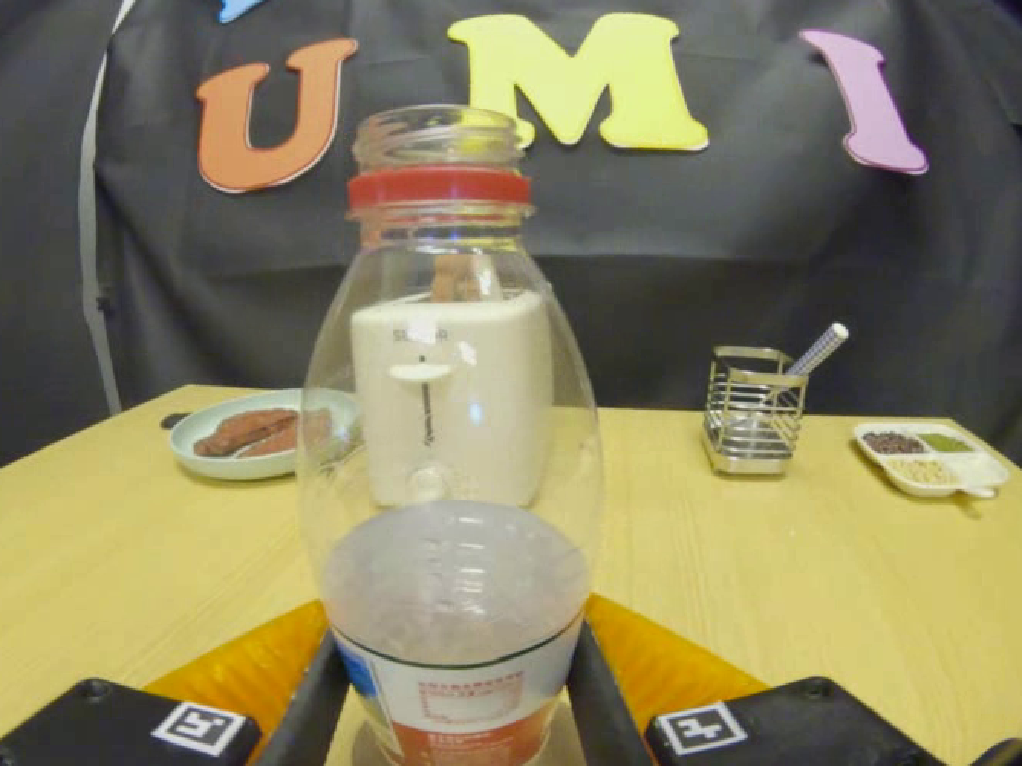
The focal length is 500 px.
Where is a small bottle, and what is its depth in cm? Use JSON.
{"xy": [452, 491], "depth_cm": 8.5}
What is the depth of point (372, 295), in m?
0.086
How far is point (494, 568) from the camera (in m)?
0.088
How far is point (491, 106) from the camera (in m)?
0.575
